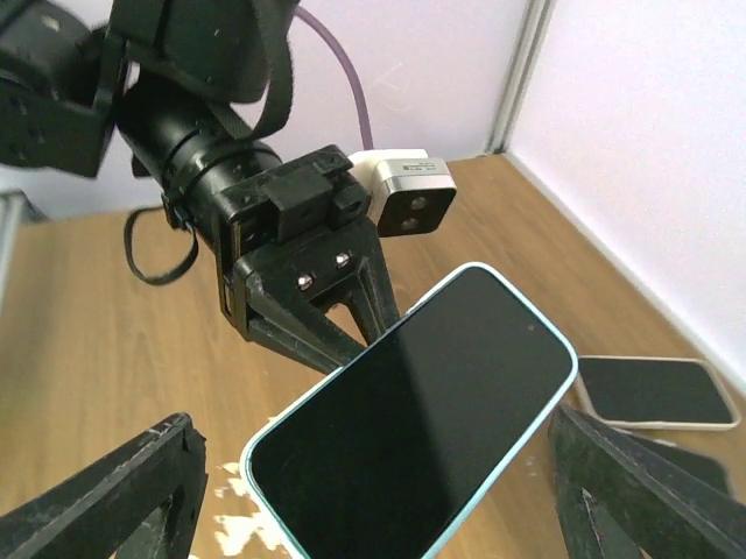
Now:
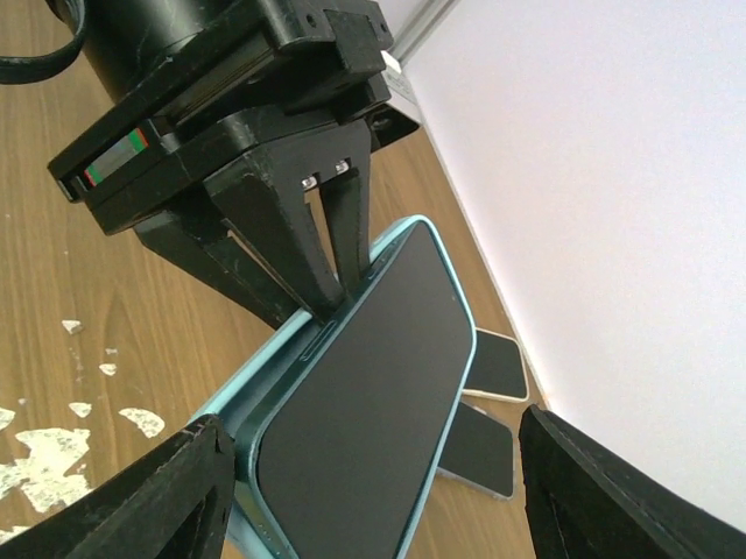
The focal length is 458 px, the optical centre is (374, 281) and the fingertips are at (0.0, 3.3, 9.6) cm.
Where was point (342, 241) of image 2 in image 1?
[364, 309]
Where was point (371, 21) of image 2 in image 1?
[315, 164]
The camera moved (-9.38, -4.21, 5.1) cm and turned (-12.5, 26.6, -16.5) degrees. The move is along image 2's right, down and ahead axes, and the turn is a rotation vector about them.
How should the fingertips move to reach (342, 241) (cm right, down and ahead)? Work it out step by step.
Match in image 1: (364, 309)
Lens distortion: small
With the camera's turn undone = (364, 309) rotated by (12.5, -26.6, 16.5) degrees = (140, 166)
Parallax in x = 140 - 342 = -202 px
Pixels from centre = 140 - 374 = -234 px
Depth = (focal length × move right - pixels from centre × move ahead) / parallax = (458 × (-9.38) - (-234) × 5.1) / (-202) = (-4296.04 - (-1193.4)) / (-202) = -3102.64 / (-202) = 15.4 cm
Right of the camera = (x - centre x) × depth / focal length = (342 - 374) × 15.4 / 458 = -1.1 cm
Down from the camera = (y - centre y) × depth / focal length = (241 - 281) × 15.4 / 458 = -1.3 cm
Offset = (right, down, depth) - fingertips = (-1.1, -1.3, 15.4) - (0.0, 3.3, 9.6) = (-1.1, -4.6, 5.8) cm
Between the fingers? no
